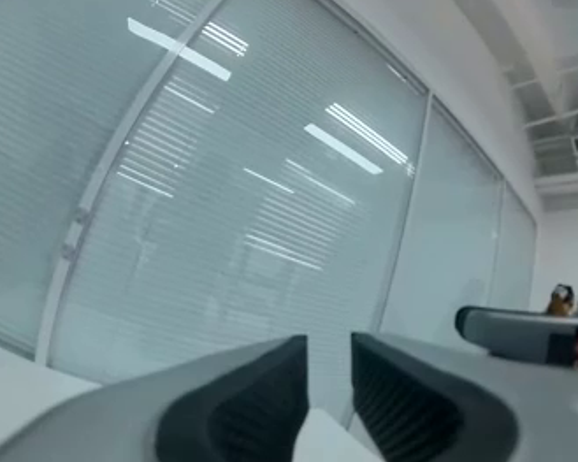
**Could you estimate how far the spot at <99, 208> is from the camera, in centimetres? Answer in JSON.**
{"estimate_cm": 71.9}

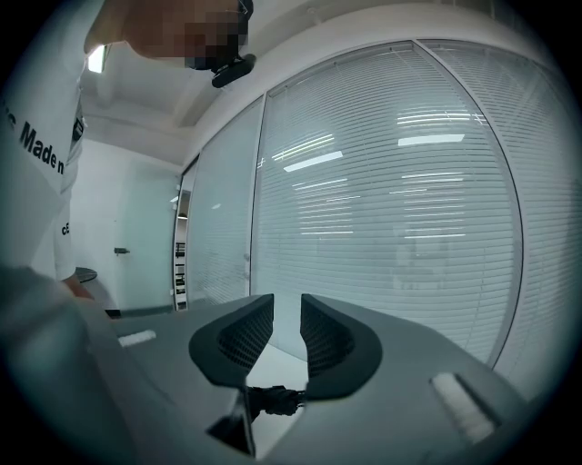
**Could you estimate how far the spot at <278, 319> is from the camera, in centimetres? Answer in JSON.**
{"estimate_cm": 59.6}

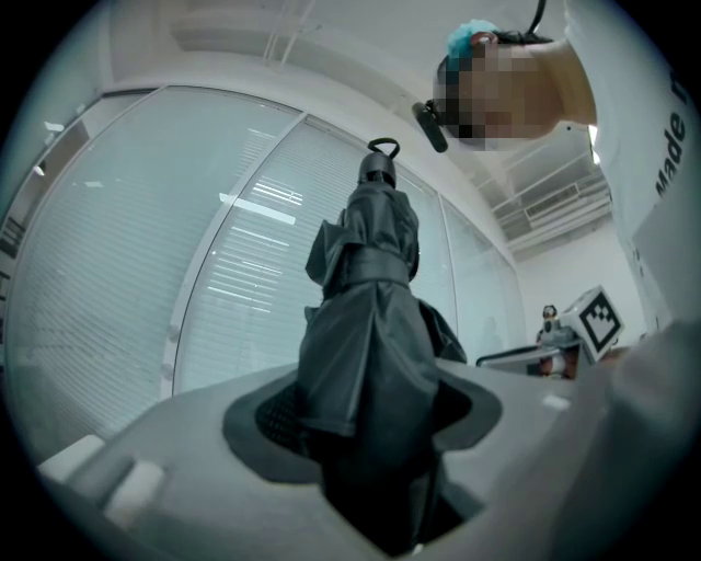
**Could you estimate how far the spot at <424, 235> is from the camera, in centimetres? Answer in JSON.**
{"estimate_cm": 100.4}

